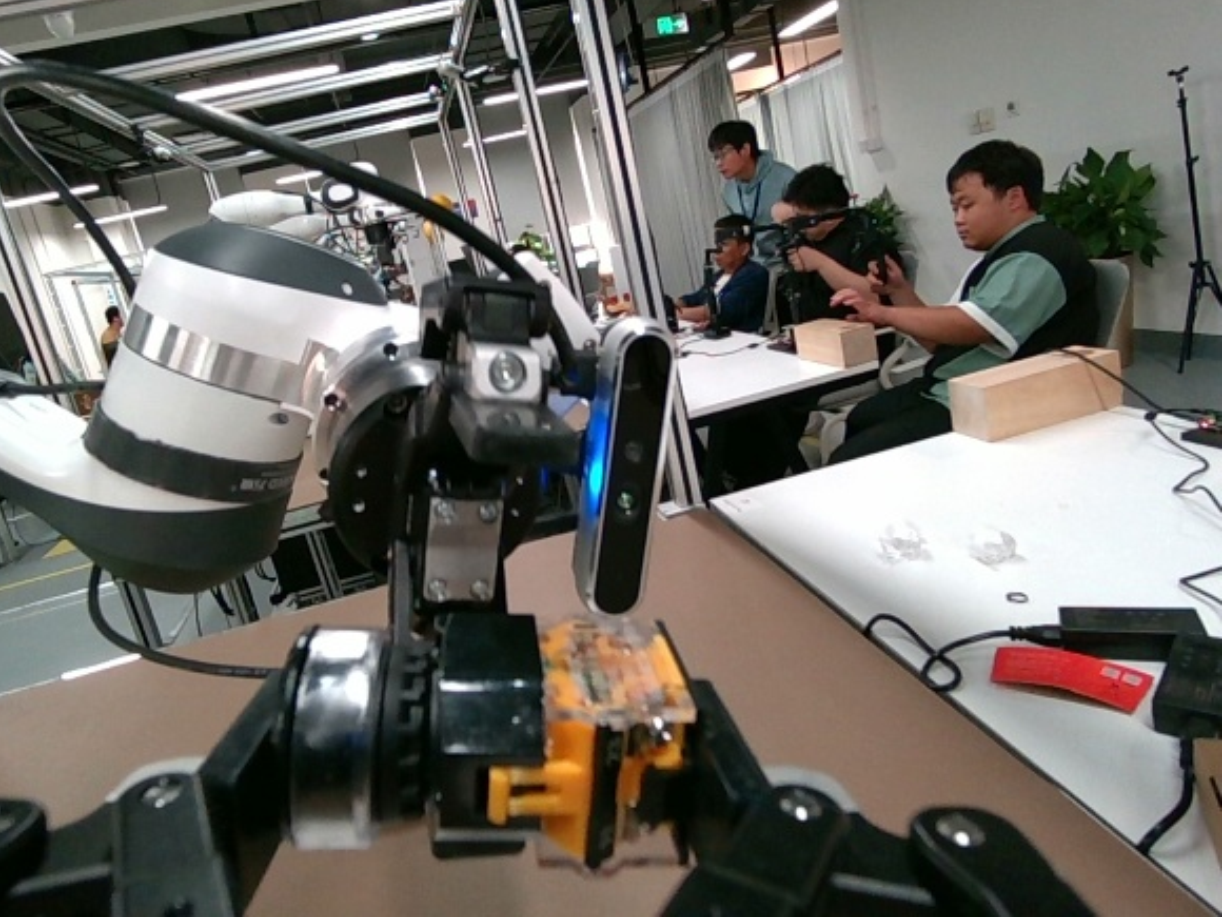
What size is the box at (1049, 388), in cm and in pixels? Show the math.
Real span ≈ 24.3 cm
Opposite edges: (952, 416), (1104, 373)
Span in pixels = √((1104 − 952)² + (416 − 373)²) = 158 px
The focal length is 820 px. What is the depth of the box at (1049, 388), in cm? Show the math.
Distance from the camera = focal length × real span ÷ span in pixels = 820 × 24.3 ÷ 158 = 126.1 cm
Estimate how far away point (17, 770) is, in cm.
98.1
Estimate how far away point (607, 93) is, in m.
1.18
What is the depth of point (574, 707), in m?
0.13
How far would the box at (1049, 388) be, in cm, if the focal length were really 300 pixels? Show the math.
Distance from the camera = focal length × real span ÷ span in pixels = 300 × 24.3 ÷ 158 = 46.1 cm
